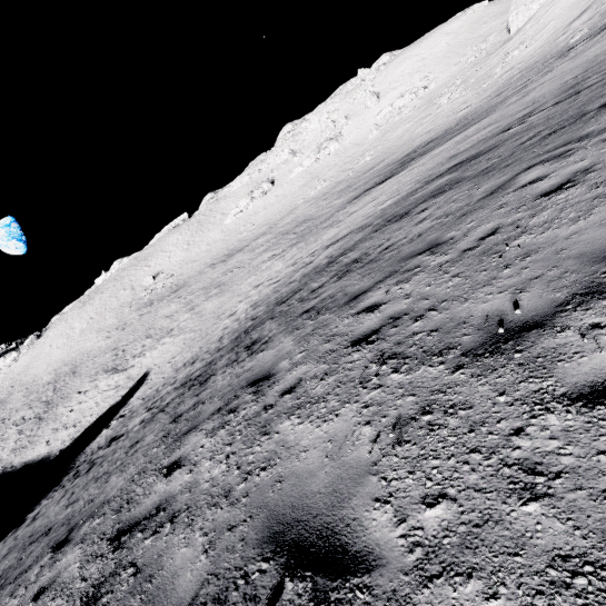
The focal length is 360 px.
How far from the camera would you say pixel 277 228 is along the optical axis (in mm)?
51131

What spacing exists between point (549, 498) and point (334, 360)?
339 centimetres

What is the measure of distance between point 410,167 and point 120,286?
2523 inches

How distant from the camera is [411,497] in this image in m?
2.53

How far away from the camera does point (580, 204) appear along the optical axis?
15.9ft

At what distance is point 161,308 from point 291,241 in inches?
1004

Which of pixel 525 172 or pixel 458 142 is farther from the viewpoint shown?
pixel 458 142

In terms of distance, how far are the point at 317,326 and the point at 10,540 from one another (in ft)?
44.9

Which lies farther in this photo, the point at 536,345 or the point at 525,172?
the point at 525,172

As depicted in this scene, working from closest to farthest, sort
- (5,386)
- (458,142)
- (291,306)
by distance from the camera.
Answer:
(291,306), (458,142), (5,386)

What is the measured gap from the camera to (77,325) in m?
68.5

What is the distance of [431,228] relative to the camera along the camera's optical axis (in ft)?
28.0

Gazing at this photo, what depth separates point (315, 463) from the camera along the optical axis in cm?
354

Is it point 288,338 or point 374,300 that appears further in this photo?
point 288,338

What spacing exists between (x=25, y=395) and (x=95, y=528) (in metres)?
62.7

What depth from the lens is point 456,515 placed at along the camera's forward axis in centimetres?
225

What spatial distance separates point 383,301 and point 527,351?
126 inches

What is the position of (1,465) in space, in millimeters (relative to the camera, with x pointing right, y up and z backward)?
(-26660, -14277, -33037)

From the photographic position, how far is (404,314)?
17.1ft

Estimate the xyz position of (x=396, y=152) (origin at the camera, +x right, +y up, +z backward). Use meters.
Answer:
(11.64, 18.73, -43.07)

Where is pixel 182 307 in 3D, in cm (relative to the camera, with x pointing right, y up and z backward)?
(-1441, -40, -4343)

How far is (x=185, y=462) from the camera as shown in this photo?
18.6ft

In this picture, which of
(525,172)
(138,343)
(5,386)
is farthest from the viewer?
(5,386)
